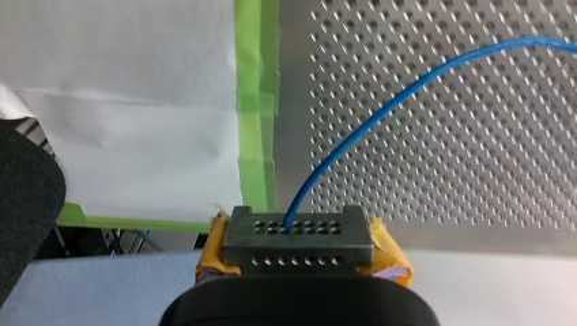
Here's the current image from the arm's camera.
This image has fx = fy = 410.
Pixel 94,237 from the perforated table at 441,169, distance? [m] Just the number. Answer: 0.827
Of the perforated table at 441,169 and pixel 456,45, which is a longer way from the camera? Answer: perforated table at 441,169
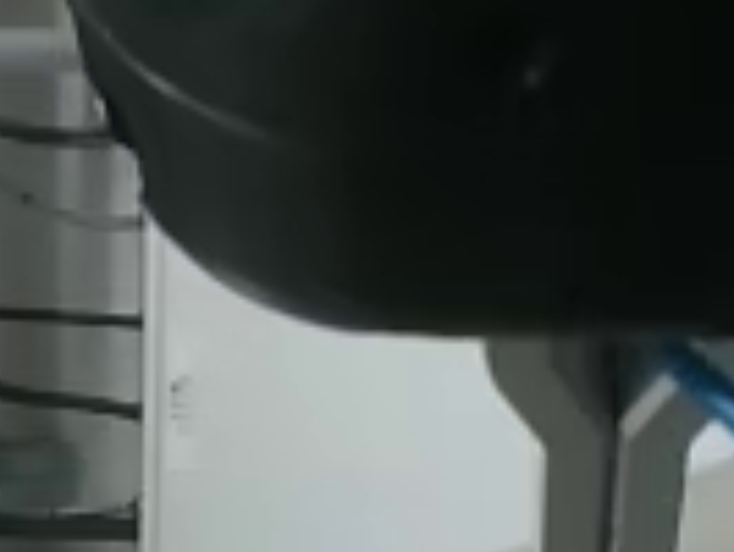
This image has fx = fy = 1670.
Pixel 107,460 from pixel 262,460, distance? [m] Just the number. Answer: 0.486
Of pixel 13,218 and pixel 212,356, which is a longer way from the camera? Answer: pixel 13,218
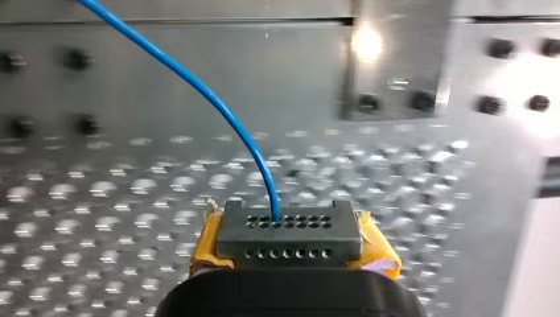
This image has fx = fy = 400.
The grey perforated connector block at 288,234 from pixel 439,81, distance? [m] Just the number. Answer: 0.142
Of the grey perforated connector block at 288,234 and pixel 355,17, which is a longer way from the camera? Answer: pixel 355,17
